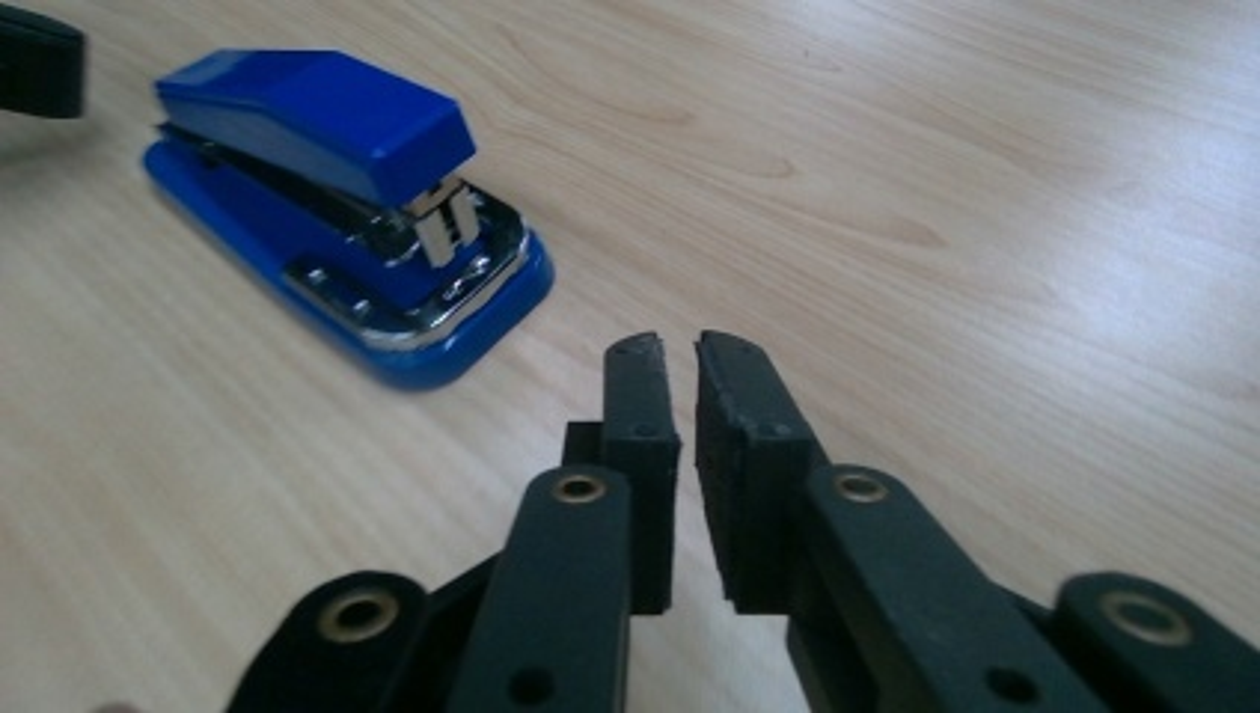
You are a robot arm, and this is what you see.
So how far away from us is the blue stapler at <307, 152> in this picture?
about 136 millimetres

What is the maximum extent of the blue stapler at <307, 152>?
about 111 millimetres

